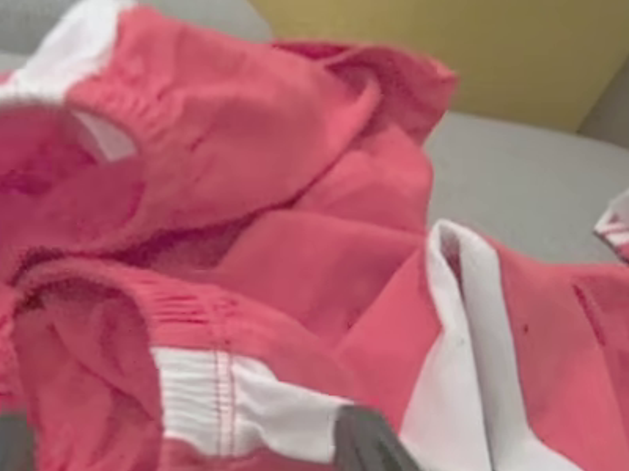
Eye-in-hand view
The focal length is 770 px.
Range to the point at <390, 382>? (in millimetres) Looks like 204 mm.
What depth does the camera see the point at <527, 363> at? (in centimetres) It's roughly 23.2 cm from the lens.
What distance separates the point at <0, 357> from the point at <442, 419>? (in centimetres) Best guess: 11.0 cm.
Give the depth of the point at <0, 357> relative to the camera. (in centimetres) About 16.3 cm.
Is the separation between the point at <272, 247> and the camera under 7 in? no
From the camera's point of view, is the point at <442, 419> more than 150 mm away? yes
